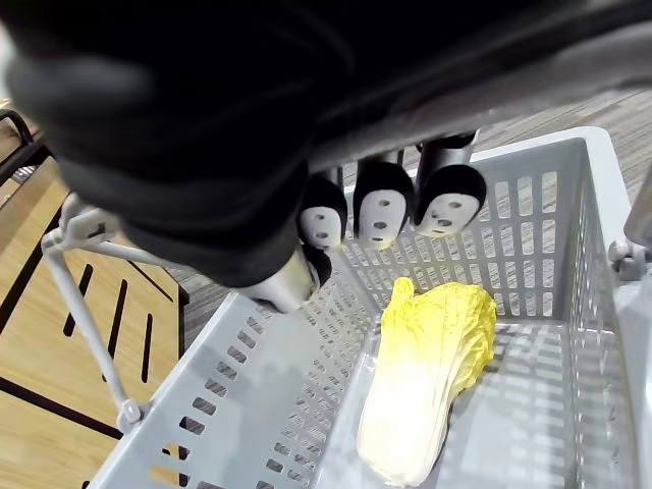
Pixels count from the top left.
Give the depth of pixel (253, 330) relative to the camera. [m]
0.25 m
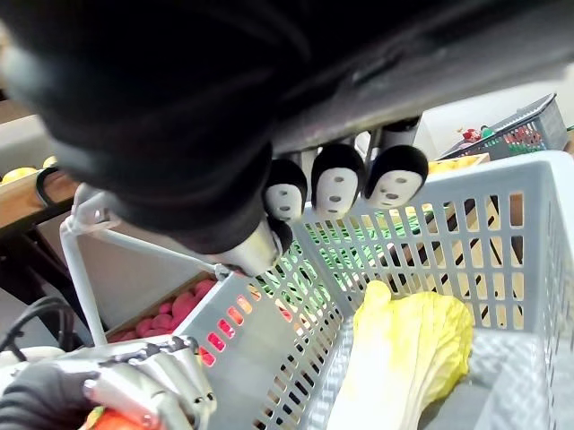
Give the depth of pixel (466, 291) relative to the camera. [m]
0.27 m
